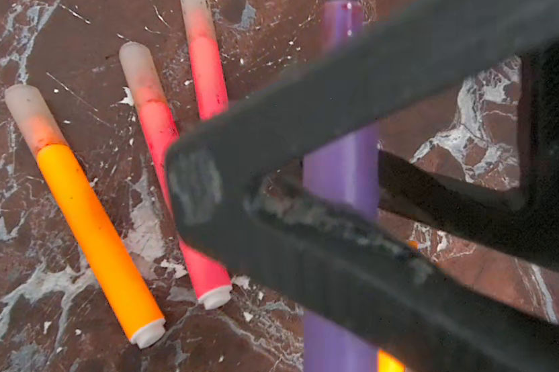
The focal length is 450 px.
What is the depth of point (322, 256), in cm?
6.2
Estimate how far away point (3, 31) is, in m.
0.245
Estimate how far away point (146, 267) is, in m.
0.212
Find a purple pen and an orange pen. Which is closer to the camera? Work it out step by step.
Purple pen: pixel (349, 359), depth ≈ 8.3 cm
Orange pen: pixel (115, 272), depth ≈ 19.8 cm
Compare the depths: 8.3 < 19.8
Closer to the camera: purple pen
